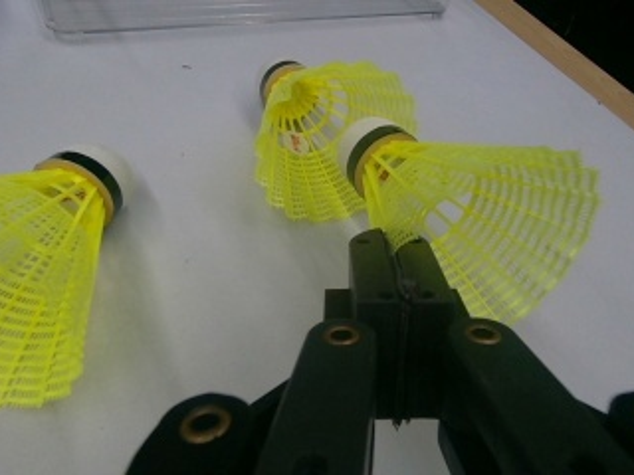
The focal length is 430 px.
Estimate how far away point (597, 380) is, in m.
0.165
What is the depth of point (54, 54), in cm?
19.9
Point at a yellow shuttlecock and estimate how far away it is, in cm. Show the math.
Position in the image: (16, 222)
Edges: (29, 173), (29, 406)
Apparent size = 406 − 173 = 233 px
Actual size ≈ 6.4 cm
Depth = focal length × actual size / apparent size = 430 × 6.4 / 233 = 11.8 cm
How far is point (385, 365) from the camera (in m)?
0.078
